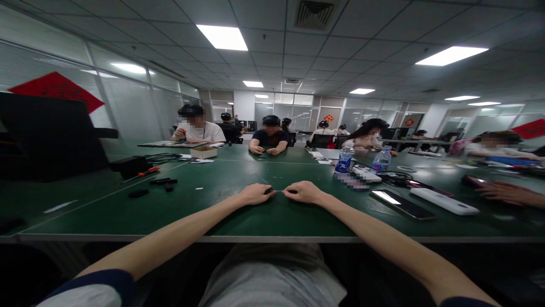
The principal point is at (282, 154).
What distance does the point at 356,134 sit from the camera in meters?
1.658

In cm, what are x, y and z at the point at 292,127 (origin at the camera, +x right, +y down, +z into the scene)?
(41.2, -153.7, 570.1)

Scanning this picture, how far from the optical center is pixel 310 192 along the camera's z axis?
1.260ft

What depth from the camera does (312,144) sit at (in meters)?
2.924

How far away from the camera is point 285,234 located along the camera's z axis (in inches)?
11.63

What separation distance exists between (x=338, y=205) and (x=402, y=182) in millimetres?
489

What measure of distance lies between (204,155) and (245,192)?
61.0 cm

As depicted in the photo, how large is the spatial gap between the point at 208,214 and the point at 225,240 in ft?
0.263

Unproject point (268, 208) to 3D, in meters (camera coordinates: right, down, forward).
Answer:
(-0.041, 0.206, 0.375)

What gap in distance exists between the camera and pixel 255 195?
0.385 m

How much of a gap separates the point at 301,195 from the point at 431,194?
19.62 inches

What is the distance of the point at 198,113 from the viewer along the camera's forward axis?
1.484m

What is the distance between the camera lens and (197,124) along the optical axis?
1.503 meters

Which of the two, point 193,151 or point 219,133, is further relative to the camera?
point 219,133

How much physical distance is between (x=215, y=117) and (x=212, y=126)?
20.724ft

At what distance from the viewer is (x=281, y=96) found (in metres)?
5.538

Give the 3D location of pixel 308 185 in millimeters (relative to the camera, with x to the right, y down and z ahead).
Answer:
(80, 126, 405)

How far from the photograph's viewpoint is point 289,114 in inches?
214.11

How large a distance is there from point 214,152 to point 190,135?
2.723ft
